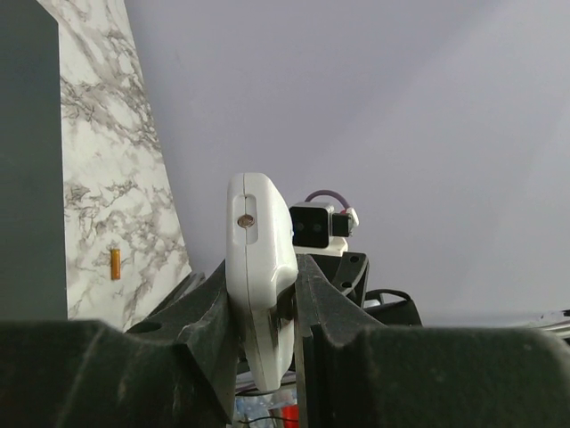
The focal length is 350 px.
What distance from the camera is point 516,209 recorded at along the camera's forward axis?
771 millimetres

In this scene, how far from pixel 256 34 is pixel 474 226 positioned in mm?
636

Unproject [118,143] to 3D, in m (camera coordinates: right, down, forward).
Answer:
(-0.276, -0.123, 0.568)

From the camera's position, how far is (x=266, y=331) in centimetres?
11.1

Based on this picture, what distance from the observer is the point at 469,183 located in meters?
0.765

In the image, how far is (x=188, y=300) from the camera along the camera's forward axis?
0.094m

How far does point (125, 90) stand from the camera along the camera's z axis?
63.0 centimetres

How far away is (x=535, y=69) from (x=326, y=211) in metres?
0.678

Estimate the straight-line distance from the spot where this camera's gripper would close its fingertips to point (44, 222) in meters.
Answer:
0.268

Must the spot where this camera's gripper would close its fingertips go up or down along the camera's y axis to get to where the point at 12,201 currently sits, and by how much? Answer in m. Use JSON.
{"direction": "up", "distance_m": 0.033}

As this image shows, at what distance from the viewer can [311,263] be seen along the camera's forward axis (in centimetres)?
13.2

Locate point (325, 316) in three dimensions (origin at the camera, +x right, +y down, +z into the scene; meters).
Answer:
(0.009, 0.023, 0.083)

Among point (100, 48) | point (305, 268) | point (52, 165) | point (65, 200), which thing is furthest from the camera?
point (100, 48)

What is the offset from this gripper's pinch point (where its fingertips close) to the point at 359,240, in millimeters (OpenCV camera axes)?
(170, 32, 647)

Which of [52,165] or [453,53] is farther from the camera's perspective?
[453,53]

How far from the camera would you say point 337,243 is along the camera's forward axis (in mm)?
350

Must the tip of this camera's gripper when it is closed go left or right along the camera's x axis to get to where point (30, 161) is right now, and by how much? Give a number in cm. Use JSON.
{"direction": "left", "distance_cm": 22.4}

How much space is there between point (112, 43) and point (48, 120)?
0.354 m

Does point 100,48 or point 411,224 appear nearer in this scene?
point 100,48

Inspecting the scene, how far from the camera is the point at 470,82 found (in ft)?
2.383

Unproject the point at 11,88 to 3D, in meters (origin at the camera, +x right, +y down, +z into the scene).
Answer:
(-0.243, -0.114, 0.304)

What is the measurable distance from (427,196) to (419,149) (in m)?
0.106

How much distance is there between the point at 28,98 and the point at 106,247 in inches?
8.56

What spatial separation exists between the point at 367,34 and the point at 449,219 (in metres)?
0.438

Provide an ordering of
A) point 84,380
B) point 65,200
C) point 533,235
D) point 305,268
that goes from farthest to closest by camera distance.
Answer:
point 533,235, point 65,200, point 305,268, point 84,380

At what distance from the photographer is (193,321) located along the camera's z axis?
0.080 m
